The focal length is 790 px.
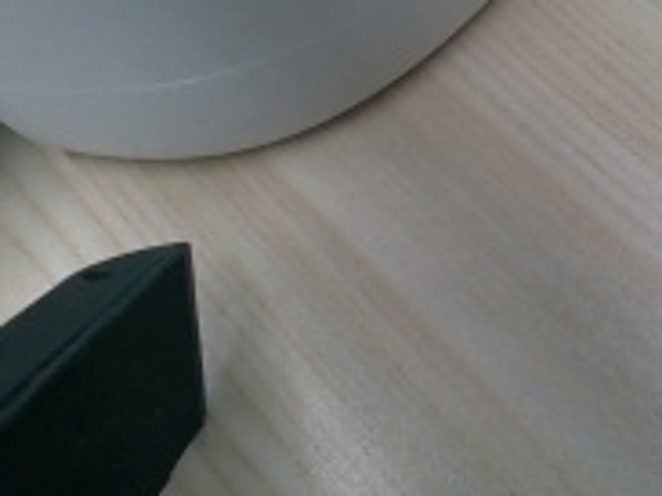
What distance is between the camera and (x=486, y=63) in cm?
12.1

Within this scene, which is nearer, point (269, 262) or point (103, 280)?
point (103, 280)

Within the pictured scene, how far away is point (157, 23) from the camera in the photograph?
9.1 cm

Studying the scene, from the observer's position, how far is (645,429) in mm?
94

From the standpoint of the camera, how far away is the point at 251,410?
10.6cm

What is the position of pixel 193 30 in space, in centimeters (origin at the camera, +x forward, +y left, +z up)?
(9.4, 1.5, 2.5)

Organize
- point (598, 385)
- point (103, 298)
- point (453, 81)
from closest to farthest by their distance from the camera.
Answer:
point (103, 298), point (598, 385), point (453, 81)

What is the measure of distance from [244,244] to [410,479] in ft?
0.133

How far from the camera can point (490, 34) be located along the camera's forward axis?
12.3 centimetres

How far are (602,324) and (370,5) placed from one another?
52mm

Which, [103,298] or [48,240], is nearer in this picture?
[103,298]

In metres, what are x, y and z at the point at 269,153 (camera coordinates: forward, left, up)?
(0.121, 0.009, 0.014)

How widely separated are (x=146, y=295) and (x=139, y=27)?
31 millimetres

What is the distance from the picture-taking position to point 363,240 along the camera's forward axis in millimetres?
113

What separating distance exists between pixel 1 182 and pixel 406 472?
0.246 ft

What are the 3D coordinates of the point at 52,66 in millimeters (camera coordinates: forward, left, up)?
(97, 31, 21)

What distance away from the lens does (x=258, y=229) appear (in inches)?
4.59

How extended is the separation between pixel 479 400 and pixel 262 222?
1.59 inches

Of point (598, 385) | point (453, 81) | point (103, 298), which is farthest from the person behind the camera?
point (453, 81)

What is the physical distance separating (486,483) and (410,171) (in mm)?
45

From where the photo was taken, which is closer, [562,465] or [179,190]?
[562,465]

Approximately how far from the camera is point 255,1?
93 millimetres

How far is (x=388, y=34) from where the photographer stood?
109 millimetres
